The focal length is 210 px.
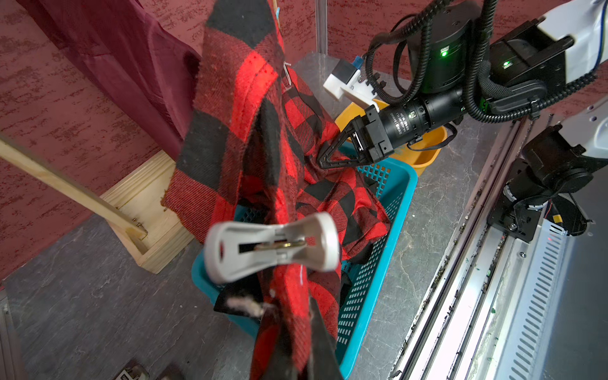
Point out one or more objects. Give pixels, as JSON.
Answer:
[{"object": "white plastic clothespin", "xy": [269, 246]}]

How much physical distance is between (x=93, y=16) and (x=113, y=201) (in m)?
0.461

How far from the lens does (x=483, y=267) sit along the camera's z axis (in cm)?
39.0

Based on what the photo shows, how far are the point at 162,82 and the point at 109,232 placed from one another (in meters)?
0.478

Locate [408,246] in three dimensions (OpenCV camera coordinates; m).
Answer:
(0.211, 0.108, 0.422)

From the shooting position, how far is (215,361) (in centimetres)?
35.0

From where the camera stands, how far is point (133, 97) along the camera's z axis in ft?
0.849

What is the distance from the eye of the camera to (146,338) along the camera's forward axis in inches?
14.89

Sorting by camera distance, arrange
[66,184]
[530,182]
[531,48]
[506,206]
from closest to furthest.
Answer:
1. [531,48]
2. [66,184]
3. [530,182]
4. [506,206]

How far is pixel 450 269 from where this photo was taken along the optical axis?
0.398 meters

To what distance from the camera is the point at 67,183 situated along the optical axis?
34.0 centimetres

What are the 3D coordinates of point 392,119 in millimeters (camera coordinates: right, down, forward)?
(116, -82, 271)

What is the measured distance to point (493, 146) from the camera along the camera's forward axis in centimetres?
53.8

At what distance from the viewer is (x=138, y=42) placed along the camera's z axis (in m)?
0.186

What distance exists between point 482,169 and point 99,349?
2.806 feet

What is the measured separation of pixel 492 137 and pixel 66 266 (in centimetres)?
106.1

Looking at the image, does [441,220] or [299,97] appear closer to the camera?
[299,97]

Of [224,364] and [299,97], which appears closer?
[299,97]
